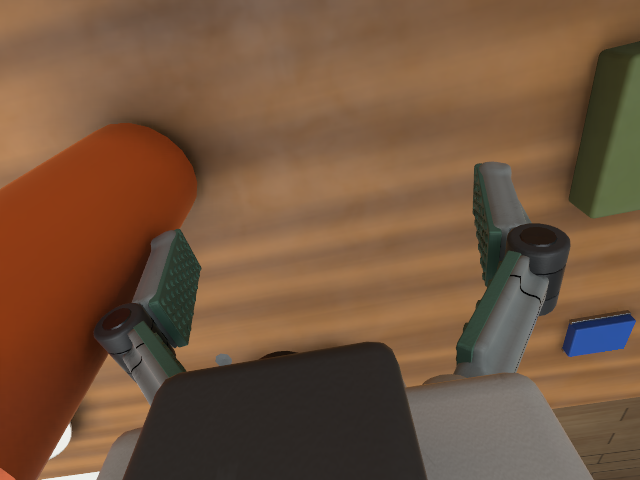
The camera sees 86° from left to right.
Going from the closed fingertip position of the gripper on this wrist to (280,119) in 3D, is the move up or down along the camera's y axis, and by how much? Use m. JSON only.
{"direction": "up", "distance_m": 0.063}

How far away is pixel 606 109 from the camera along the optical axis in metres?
0.189

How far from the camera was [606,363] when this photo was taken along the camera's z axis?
0.351 m

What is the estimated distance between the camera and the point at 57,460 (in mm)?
440

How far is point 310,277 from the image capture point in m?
0.275

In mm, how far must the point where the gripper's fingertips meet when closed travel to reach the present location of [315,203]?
80

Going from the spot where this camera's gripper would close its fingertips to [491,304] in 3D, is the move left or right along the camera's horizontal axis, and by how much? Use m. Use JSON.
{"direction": "right", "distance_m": 0.042}

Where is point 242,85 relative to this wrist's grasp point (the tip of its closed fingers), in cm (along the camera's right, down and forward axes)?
(-4.4, -7.8, 3.4)

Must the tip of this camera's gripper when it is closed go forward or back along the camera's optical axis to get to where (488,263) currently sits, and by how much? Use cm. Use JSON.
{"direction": "back", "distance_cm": 4.4}

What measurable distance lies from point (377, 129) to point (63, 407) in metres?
0.193

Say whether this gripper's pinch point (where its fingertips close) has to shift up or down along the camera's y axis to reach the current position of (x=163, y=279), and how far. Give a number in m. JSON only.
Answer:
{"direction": "down", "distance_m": 0.023}

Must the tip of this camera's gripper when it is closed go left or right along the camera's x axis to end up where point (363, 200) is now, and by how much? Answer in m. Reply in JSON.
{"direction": "right", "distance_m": 0.029}

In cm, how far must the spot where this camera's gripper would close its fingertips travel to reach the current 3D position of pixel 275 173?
7.9

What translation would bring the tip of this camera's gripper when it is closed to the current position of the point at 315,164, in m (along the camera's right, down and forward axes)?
(-0.003, -0.040, 0.062)

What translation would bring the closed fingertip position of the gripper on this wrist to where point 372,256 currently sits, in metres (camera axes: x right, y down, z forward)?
(0.040, 0.022, 0.106)

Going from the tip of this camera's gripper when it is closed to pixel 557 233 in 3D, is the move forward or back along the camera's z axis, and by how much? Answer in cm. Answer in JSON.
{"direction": "back", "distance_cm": 5.9}

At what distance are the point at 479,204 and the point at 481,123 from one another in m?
0.101

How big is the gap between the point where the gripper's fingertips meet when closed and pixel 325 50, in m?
0.096

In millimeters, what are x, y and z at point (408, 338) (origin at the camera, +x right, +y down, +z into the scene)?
(83, 92, 321)

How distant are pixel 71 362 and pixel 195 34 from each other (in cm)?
16.2
